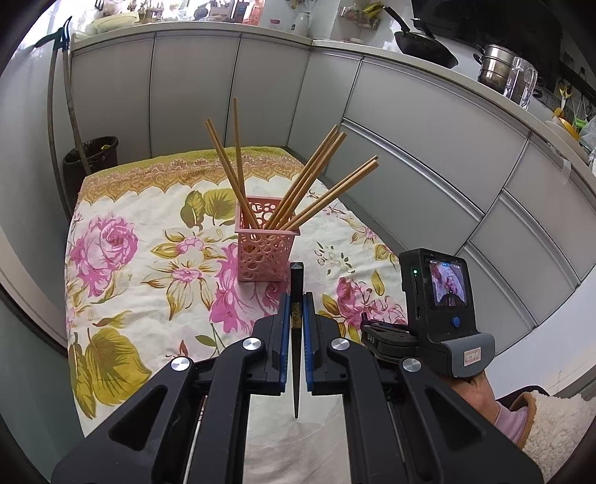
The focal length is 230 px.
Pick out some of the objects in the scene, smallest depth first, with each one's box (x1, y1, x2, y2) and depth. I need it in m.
- wooden chopstick: [281, 156, 378, 230], 0.255 m
- wooden chopstick: [275, 132, 347, 229], 0.275 m
- pink plastic basket: [235, 197, 300, 281], 0.292 m
- wooden chopstick: [205, 119, 260, 229], 0.295 m
- wooden chopstick: [264, 125, 338, 229], 0.313 m

